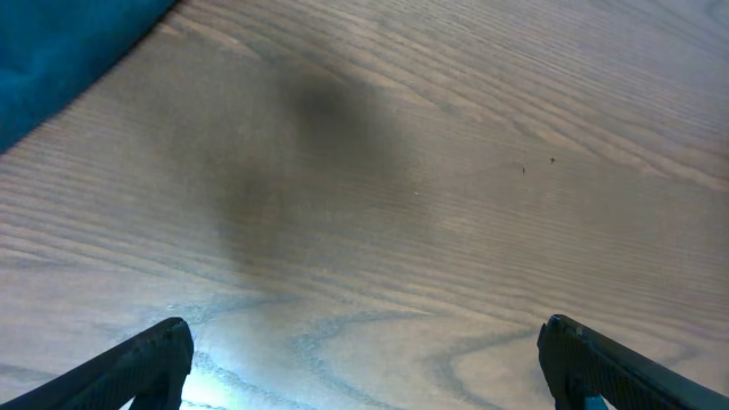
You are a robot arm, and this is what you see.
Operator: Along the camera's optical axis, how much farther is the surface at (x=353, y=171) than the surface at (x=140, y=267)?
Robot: 5.6 cm
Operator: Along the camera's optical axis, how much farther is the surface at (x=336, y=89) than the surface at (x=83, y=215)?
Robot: 7.0 cm
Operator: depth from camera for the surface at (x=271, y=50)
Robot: 30.6 cm
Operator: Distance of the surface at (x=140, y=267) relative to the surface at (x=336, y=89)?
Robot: 20.1 cm
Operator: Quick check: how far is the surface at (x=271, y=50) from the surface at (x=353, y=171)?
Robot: 12.1 cm
